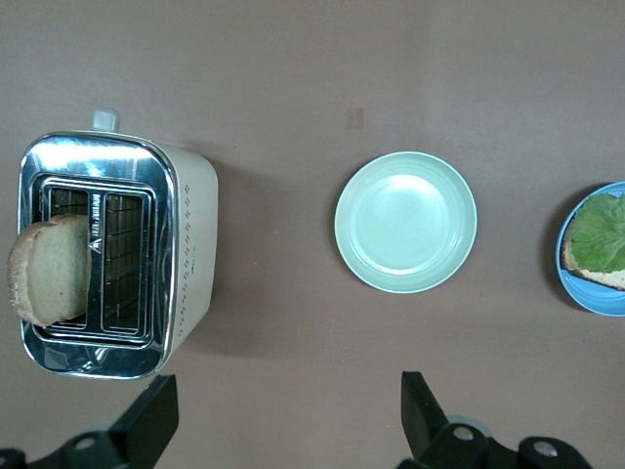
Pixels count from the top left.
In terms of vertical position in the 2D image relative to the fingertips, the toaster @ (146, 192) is further up.
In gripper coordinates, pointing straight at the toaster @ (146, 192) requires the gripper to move up.
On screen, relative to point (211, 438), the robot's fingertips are higher.
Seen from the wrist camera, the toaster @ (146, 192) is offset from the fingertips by 5.9 inches left.
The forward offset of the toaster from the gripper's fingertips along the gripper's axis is 8.0 inches.
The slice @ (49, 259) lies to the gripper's left.
